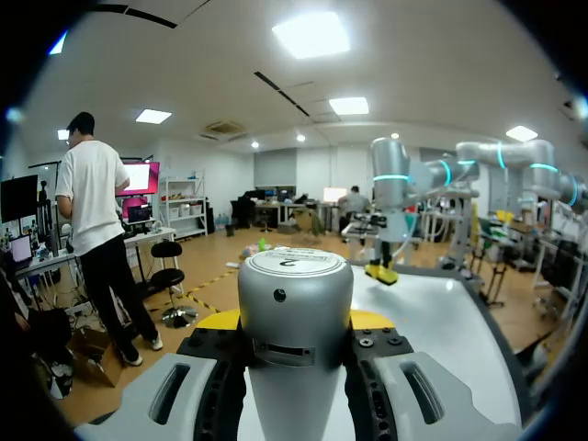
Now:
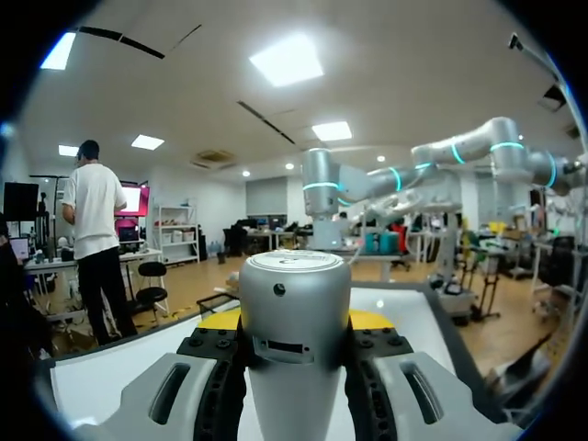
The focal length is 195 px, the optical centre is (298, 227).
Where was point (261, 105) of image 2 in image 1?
[278, 76]
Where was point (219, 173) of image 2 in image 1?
[227, 144]
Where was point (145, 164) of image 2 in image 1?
[150, 138]
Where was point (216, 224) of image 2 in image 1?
[223, 196]
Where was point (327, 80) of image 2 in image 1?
[352, 57]
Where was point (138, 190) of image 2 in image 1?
[146, 166]
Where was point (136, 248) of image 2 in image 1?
[147, 228]
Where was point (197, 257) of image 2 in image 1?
[204, 231]
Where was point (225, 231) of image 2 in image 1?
[232, 202]
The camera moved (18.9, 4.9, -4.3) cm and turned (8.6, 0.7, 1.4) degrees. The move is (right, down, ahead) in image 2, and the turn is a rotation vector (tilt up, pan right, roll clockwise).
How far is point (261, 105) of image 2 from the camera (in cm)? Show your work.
Match in image 1: (278, 76)
Lens distortion: too large to triangulate
Estimated depth ≈ 228.5 cm
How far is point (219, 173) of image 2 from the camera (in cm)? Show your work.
Match in image 1: (227, 144)
Lens distortion: too large to triangulate
Estimated depth ≈ 517.6 cm
